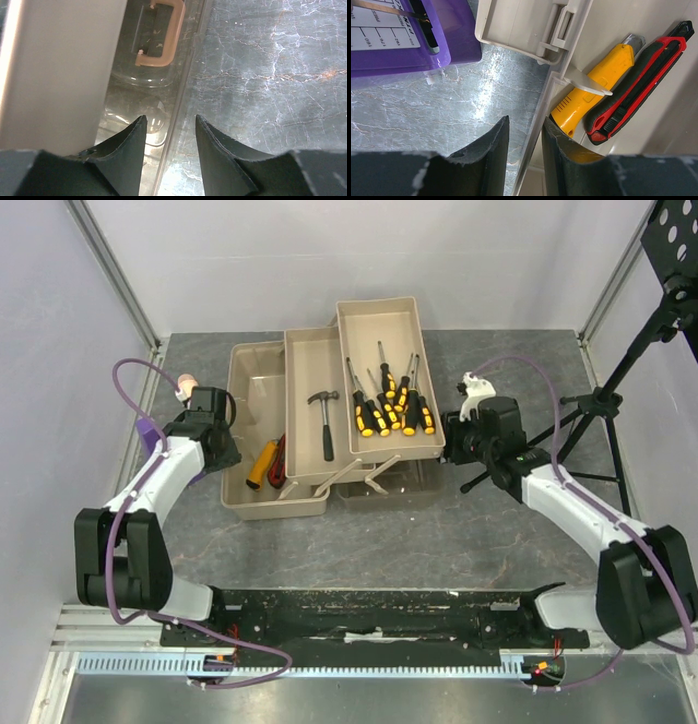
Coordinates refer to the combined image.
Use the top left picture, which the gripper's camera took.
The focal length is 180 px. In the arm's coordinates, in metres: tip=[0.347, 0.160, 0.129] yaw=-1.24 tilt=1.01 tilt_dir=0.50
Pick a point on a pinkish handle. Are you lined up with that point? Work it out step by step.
Pinkish handle: pixel (173, 34)
Where the gripper would land if lowered straight down: (193, 117)
Gap right in the picture ≈ -0.029 m
Gap up in the picture ≈ 0.129 m
Picture right, in the arm's axes = (cos(yaw), sin(yaw)) = (cos(-1.24), sin(-1.24)) = (0.325, -0.946)
Picture up, in the arm's axes = (-sin(yaw), cos(yaw)) = (0.946, 0.325)
Move = gap right * picture right + gap up * picture up = -0.029 * (0.325, -0.946) + 0.129 * (0.946, 0.325) = (0.113, 0.069) m
Goal = tip + move = (0.347, 0.160) + (0.113, 0.069) = (0.460, 0.229) m
Length of the move = sqrt(0.113^2 + 0.069^2) = 0.132 m
Lined up (within 0.02 m)? 0.132 >= 0.02, so no
